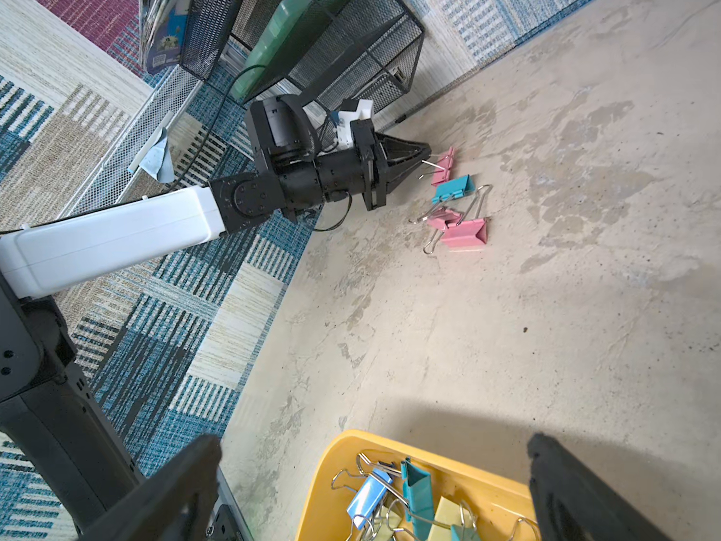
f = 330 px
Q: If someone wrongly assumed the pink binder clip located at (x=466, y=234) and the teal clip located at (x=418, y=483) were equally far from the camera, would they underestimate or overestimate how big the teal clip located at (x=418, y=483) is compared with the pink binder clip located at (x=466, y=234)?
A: Overestimate.
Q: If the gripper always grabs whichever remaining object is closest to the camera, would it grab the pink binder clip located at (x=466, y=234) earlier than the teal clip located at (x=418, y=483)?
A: No.
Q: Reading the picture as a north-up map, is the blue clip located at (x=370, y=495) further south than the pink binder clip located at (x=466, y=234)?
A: Yes.
